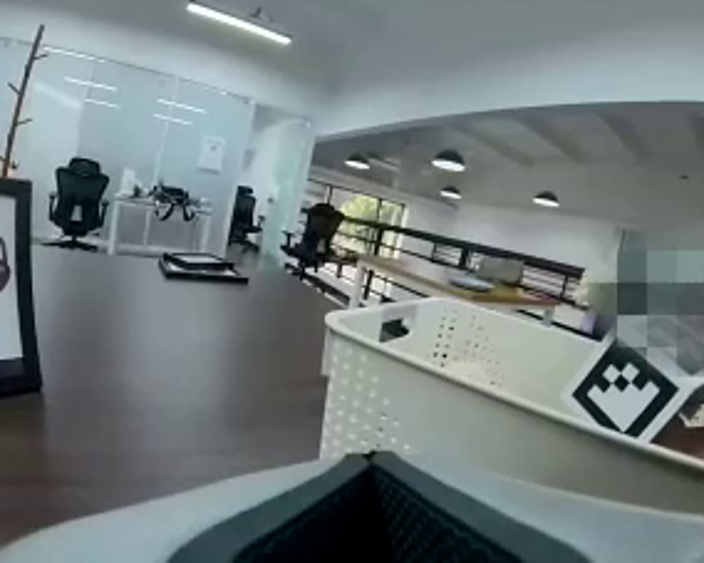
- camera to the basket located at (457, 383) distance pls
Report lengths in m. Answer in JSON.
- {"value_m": 0.19}
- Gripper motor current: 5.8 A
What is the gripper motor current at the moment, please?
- It is 5.8 A.
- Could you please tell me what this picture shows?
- It shows an office seen from a dark tabletop, with a pale perforated basket close by and desks and chairs in the background.
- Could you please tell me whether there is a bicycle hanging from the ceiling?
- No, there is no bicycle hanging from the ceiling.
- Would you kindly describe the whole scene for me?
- A dark brown table fills the left foreground, with a framed picture at the left edge and a pale plastic basket on the right, next to a black-and-white patterned marker. Behind it are glass partitions, black office chairs and a wooden-topped table. Lights hang from the white ceiling, and part of the right side is pixelated.
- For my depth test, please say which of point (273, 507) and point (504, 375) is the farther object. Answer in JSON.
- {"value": "point (504, 375)"}
